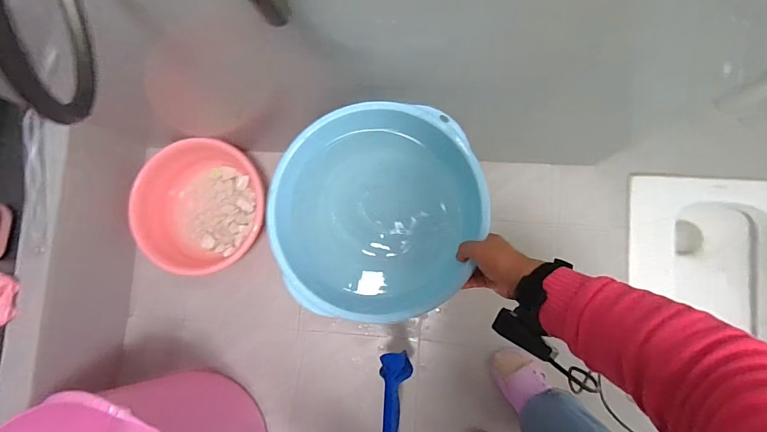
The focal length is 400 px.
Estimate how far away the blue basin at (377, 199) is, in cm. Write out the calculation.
Edges: (266, 212), (490, 212)
Real size: about 33.0 cm
Apparent size = 490 - 266 = 224 px
Depth = focal length * real size / apparent size = 400 * 33.0 / 224 = 58.9 cm
